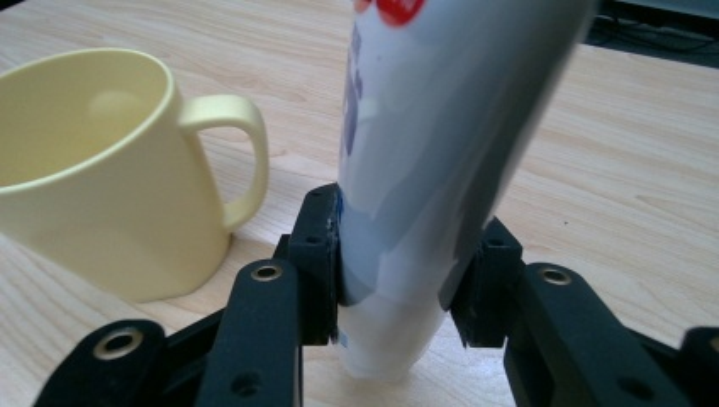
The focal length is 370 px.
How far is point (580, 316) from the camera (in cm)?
6.0
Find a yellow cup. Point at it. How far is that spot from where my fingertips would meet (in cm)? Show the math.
Where the fingertips would meet: at (387, 224), depth ≈ 11.2 cm
Yellow cup: at (112, 207), depth ≈ 13.2 cm
Ahead = object depth - fingertip depth = 13.2 - 11.2 = 2.0 cm
Right of the fingertips ≈ -9.8 cm
Down from the fingertips ≈ -0.5 cm
Total distance = √(ahead² + right² + down²) = √(2.0² + (-9.8)² + (-0.5)²) = 10.0 cm
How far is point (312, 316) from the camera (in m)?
0.079
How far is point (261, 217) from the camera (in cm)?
22.6
